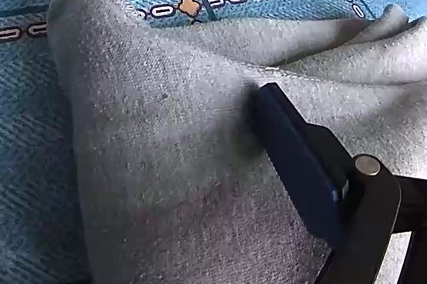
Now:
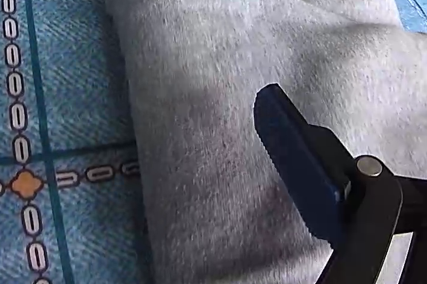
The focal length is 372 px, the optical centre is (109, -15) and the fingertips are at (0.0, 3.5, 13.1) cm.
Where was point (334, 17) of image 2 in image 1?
[378, 92]
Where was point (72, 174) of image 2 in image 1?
out of view
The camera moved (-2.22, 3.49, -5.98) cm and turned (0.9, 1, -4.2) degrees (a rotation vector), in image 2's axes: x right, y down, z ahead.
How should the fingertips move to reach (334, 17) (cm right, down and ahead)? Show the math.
Same point in image 1: (378, 92)
Lens distortion: too large to triangulate
Depth by eye: about 17.6 cm
Right of the camera: about 12.3 cm
Down from the camera: about 1.7 cm
Offset = (right, down, depth) - fingertips = (12.3, 1.7, 17.6) - (0.0, 3.5, 13.1) = (12.3, -1.8, 4.5) cm
Would closing now pinch that exact spot? no
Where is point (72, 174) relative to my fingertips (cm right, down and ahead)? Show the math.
Same point in image 1: out of view, so can't triangulate
Depth by eye: about 14.6 cm
Right of the camera: about -1.6 cm
Down from the camera: about 8.2 cm
Offset = (right, down, depth) - fingertips = (-1.6, 8.2, 14.6) - (0.0, 3.5, 13.1) = (-1.6, 4.7, 1.5) cm
Would closing now pinch that exact spot? no
